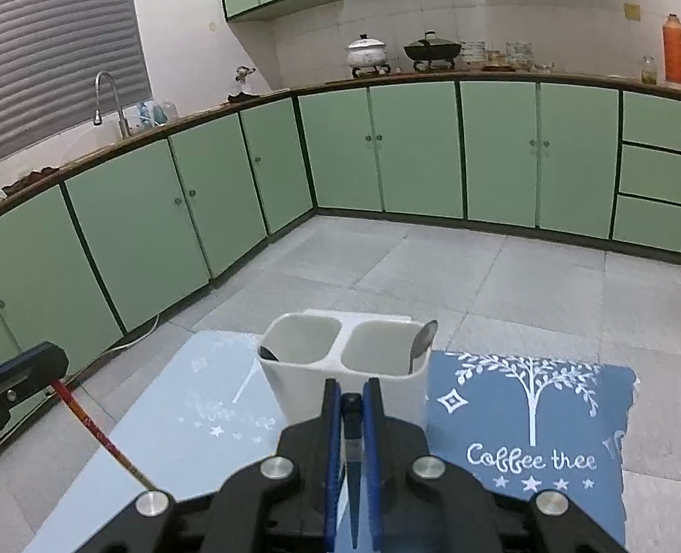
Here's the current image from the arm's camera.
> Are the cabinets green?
Yes, the cabinets are green.
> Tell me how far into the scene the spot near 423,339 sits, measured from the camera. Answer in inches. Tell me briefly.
13.0 inches from the camera.
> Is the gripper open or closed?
Nearly closed
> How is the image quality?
The image is a little soft and grainy, but the main objects are clear.
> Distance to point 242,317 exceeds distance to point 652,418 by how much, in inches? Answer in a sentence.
It's 31.2 inches deeper.
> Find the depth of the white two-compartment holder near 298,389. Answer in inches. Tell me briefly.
Roughly 13.4 inches from the viewpoint.
